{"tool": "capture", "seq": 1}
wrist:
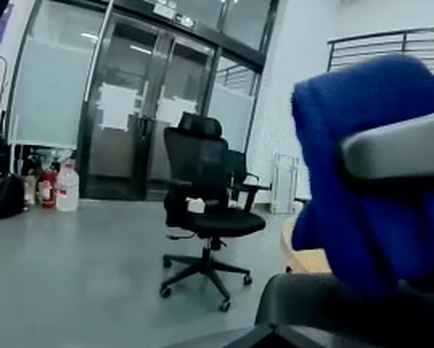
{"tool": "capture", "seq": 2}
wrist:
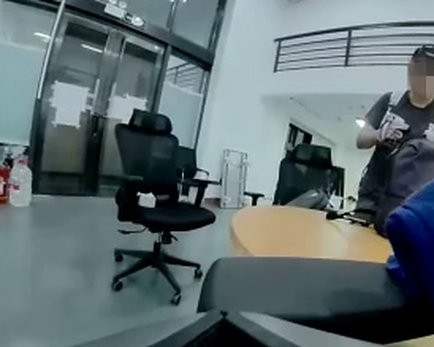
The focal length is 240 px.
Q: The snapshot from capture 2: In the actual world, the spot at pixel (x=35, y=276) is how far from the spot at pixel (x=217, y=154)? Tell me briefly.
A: It comes to 3.42 metres.
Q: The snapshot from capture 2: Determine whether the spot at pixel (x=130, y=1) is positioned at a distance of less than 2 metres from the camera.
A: No.
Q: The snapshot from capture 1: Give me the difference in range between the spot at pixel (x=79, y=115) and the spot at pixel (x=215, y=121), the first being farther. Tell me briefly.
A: About 1.08 metres further away.
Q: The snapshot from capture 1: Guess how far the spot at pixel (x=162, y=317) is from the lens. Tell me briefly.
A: It's roughly 1.14 metres from the lens.
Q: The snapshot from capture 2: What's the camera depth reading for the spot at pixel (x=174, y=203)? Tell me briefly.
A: 1.69 metres.
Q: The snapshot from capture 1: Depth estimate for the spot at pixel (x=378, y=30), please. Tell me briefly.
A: 3.51 metres, roughly.
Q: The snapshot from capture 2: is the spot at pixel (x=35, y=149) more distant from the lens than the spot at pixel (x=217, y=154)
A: No.
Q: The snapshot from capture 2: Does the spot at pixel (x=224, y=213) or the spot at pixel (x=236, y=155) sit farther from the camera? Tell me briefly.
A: Probably the spot at pixel (x=236, y=155).
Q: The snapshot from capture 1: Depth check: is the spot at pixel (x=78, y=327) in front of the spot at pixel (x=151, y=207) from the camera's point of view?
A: Yes.
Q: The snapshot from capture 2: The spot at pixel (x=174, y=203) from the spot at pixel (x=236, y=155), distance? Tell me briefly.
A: I get 2.96 metres.
